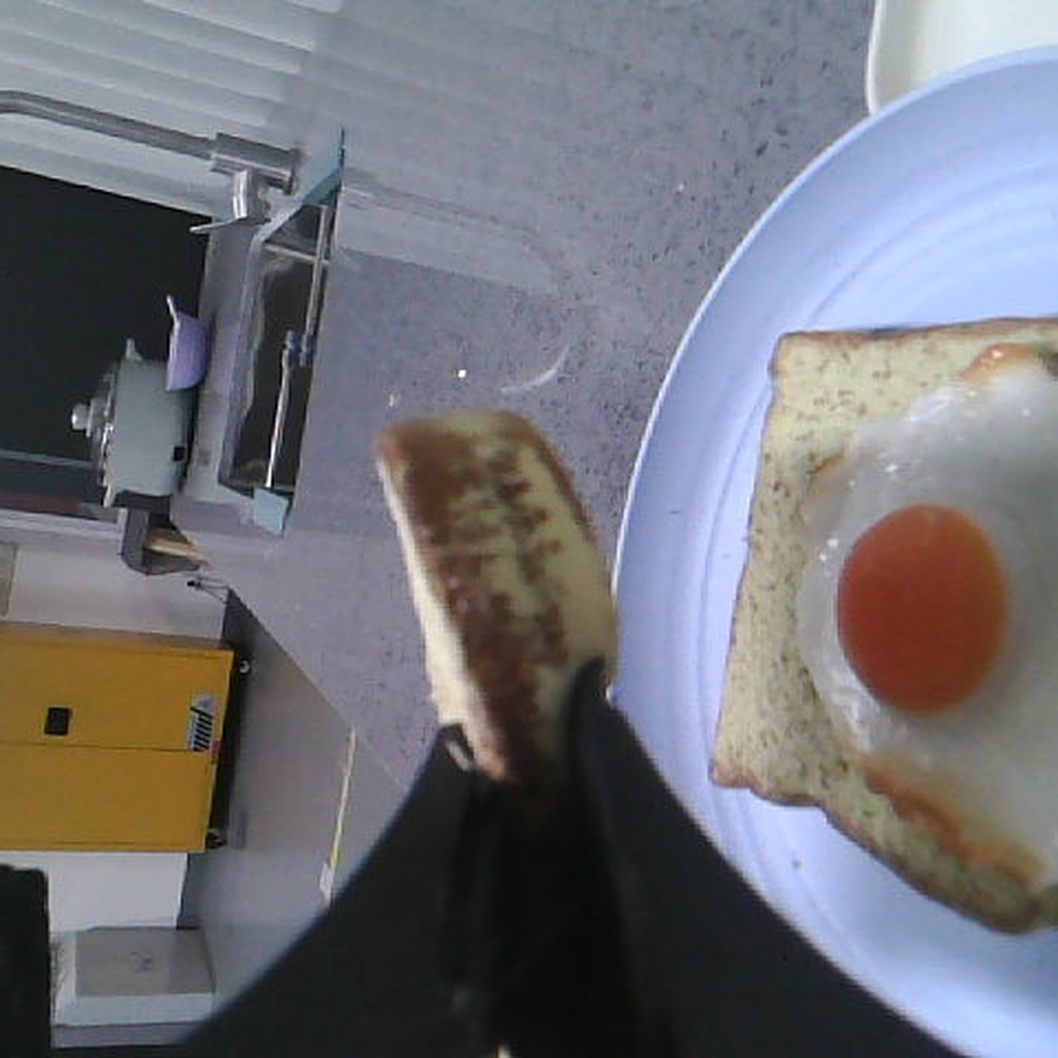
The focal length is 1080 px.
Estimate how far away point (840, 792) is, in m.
0.195
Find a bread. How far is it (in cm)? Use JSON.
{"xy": [490, 563], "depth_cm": 10.6}
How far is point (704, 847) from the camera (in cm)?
8.6
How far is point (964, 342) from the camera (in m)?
0.167
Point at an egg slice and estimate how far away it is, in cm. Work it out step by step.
Location: (964, 640)
Edge pixels: (1012, 349), (1012, 873)
Apparent span = 873 − 349 = 524 px
Physical span ≈ 7.6 cm
Distance from the camera = focal length × physical span / apparent span = 1080 × 7.6 / 524 = 15.7 cm
